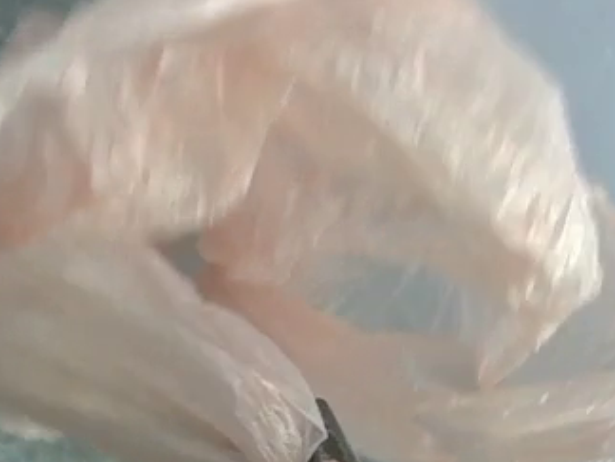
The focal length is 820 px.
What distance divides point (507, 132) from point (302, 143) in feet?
0.120

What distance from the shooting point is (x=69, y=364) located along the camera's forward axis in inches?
4.44

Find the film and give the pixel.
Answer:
[281, 221]

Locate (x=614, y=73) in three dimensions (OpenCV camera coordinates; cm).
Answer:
(28.8, -14.7, 79.1)

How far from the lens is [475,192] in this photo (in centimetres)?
14.7

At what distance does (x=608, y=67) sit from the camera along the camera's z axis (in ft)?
2.600

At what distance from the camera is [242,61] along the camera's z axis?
0.438 ft

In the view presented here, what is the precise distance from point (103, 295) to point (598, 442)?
14.8 cm

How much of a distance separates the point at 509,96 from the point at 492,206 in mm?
20

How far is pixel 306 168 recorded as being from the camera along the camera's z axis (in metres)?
0.148

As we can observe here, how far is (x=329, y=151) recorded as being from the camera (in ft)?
0.477

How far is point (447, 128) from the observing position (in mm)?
143

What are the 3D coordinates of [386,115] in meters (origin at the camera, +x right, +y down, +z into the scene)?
(0.013, -0.019, 0.140)

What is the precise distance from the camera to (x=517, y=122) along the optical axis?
149 mm
